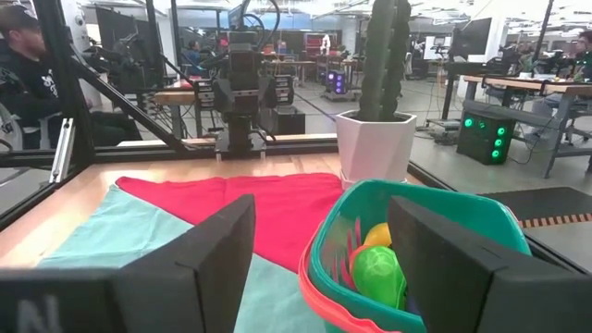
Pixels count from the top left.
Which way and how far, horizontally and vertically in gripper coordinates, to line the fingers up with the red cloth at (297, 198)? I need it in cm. left 0.9, down 18.6
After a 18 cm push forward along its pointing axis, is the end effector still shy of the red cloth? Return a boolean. true
